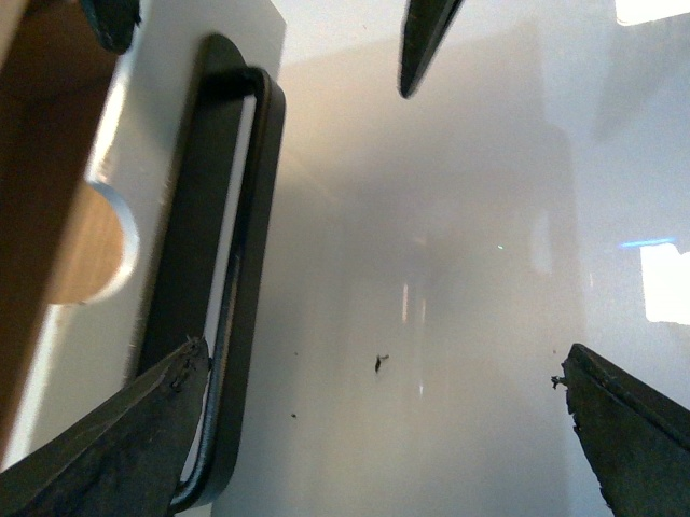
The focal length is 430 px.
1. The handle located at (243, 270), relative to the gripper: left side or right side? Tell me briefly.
The handle located at (243, 270)? left.
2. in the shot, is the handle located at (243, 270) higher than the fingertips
Yes.
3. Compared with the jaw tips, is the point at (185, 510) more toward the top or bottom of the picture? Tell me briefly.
The point at (185, 510) is closer to the bottom edge than the jaw tips.
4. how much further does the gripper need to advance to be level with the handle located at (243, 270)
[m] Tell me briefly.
That'd be 0.057 m.
